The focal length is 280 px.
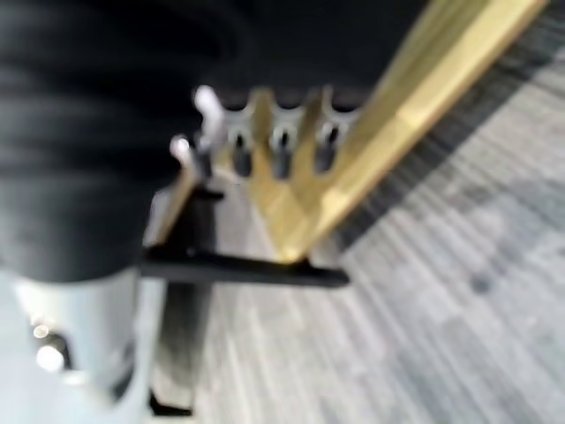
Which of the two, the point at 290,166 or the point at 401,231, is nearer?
the point at 290,166

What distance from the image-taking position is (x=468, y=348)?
1.083 feet

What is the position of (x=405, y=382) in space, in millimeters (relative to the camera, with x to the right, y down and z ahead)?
(189, 218, 388)

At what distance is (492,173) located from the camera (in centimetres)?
31.8

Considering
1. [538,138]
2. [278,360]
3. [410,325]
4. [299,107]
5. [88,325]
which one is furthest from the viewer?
[278,360]

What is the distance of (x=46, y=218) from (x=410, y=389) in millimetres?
457

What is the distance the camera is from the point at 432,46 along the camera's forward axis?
0.892 ft

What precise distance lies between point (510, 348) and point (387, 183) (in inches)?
10.07

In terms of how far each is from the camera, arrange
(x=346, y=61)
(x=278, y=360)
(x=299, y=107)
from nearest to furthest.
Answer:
(x=346, y=61) < (x=299, y=107) < (x=278, y=360)

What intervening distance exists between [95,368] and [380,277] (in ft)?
1.342

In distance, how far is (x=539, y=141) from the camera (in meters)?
0.282

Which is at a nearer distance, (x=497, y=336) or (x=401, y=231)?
(x=497, y=336)

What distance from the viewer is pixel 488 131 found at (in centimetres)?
32.5

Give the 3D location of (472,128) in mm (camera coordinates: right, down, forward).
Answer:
(248, -119, 340)

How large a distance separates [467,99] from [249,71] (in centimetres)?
39.6

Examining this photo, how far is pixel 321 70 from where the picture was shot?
7.4 cm

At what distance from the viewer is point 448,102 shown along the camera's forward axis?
258 millimetres

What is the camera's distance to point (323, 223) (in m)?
0.353

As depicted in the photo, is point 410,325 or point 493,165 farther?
point 410,325

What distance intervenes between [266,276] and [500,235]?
0.877 feet

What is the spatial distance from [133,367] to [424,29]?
0.377 m

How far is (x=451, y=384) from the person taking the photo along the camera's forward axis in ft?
1.119

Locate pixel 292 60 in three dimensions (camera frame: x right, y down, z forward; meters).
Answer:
(0.006, -0.041, 0.070)
